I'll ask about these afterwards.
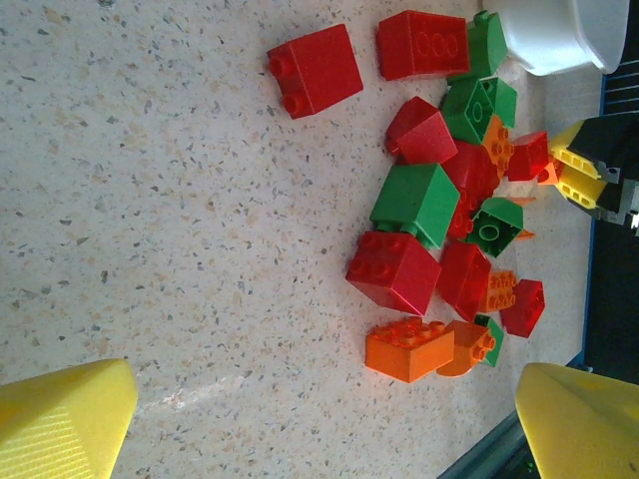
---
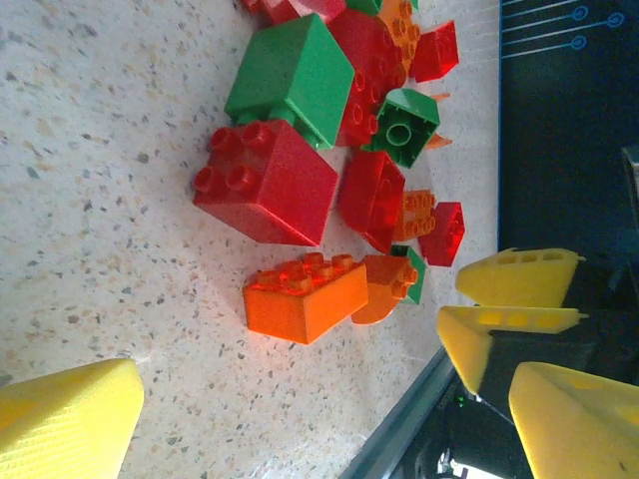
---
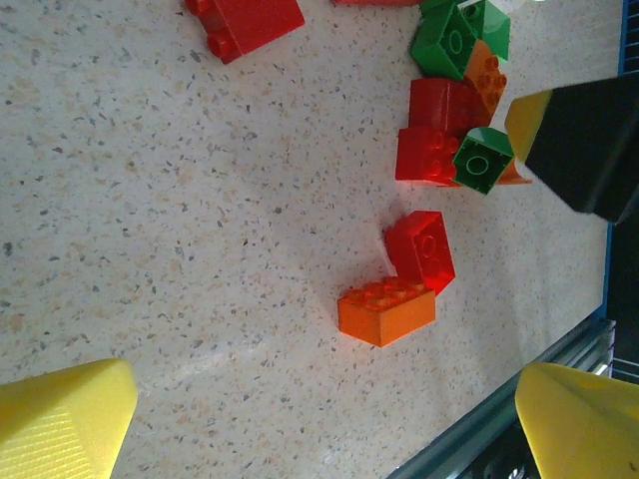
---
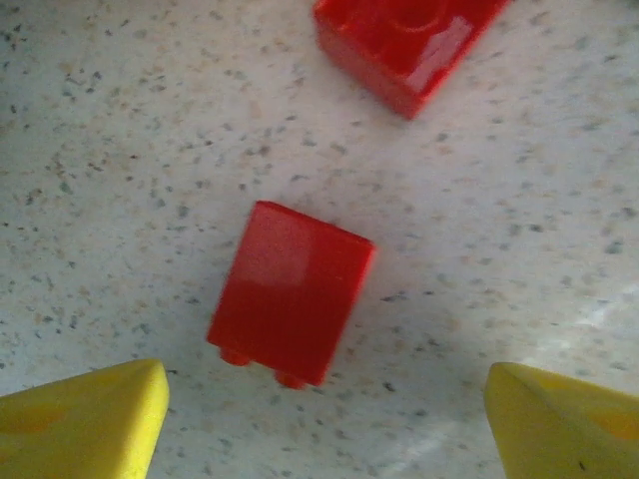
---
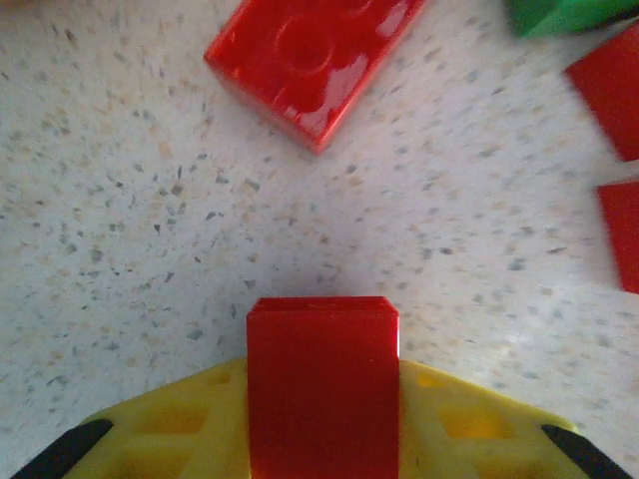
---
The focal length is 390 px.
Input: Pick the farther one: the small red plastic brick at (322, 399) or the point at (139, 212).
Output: point at (139, 212)
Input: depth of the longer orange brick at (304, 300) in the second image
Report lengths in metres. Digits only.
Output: 0.143
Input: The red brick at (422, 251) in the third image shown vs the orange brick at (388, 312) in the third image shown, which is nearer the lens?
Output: orange brick
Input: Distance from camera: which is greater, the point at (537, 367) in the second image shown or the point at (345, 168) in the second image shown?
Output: point at (345, 168) in the second image shown
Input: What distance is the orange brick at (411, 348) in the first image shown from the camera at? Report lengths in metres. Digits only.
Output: 0.213
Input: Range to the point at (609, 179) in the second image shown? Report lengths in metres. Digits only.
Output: 0.533
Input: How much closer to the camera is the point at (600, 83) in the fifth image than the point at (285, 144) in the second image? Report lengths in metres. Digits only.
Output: 0.027
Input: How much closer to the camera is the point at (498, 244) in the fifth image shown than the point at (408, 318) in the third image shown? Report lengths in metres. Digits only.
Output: 0.099
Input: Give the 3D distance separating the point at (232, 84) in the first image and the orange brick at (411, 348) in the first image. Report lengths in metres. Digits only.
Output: 0.160
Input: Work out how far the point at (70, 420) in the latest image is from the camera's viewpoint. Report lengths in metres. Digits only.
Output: 0.109
